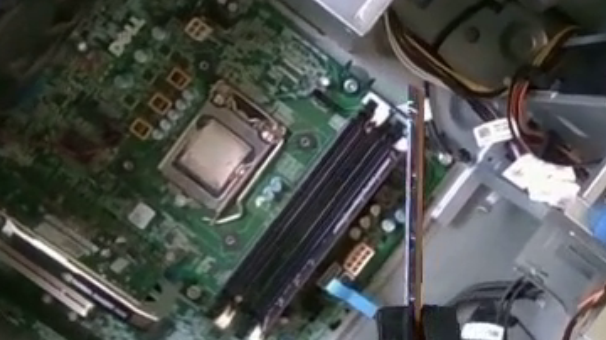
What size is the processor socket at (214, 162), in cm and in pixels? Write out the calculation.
Real size ≈ 6.7 cm
Opposite edges: (191, 197), (255, 104)
Size in pixels = √((255 − 191)² + (197 − 104)²) = 113 px
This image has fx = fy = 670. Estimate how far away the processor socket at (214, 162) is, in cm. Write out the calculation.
Depth = focal length × real size / size in pixels = 670 × 6.7 / 113 = 39.7 cm
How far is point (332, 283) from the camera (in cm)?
38.7
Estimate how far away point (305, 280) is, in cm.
37.9
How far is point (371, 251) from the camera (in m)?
0.398
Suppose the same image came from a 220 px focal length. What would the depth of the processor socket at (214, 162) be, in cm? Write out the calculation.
Depth = focal length × real size / size in pixels = 220 × 6.7 / 113 = 13.0 cm
